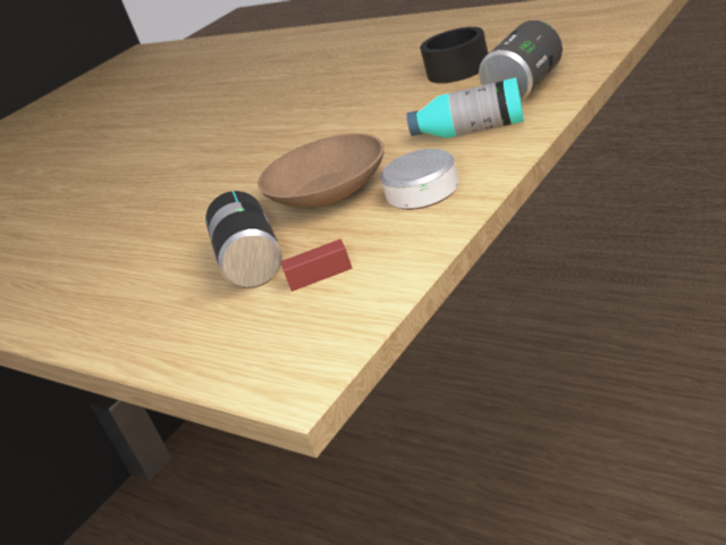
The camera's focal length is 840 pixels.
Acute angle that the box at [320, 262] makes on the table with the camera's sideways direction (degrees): 14 deg
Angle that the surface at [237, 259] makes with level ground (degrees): 90 deg
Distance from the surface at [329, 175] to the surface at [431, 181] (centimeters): 18.7 cm
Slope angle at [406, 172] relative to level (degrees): 0 deg
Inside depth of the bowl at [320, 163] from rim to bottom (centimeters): 3.3 cm
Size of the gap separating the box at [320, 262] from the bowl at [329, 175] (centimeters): 9.4 cm
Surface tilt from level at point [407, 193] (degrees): 90 deg
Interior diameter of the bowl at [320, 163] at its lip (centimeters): 14.9 cm
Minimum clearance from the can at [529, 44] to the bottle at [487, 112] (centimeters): 1.8 cm
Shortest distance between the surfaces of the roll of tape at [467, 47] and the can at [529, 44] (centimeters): 6.4 cm
